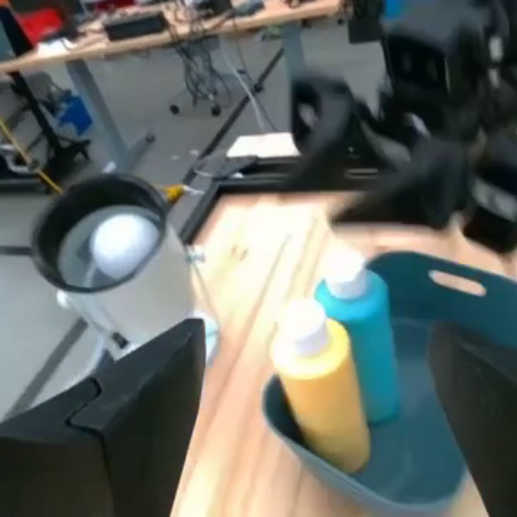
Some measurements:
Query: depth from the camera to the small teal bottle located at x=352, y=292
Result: Roughly 30.0 centimetres
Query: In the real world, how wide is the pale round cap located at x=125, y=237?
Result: Roughly 5.5 centimetres
